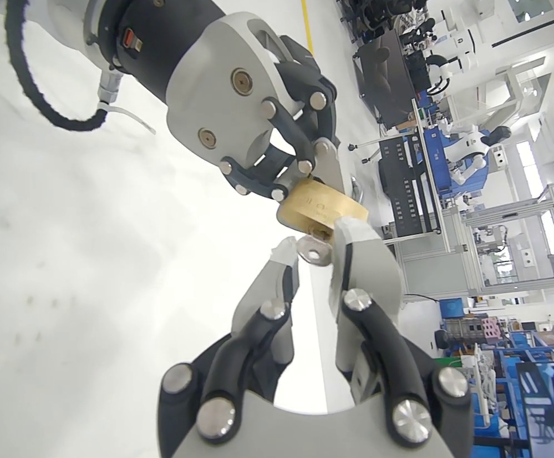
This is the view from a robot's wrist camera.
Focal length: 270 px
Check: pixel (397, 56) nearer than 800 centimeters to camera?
Yep.
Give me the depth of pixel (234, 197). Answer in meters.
0.410 meters.
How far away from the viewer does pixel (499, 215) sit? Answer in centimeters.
233.0 centimeters.
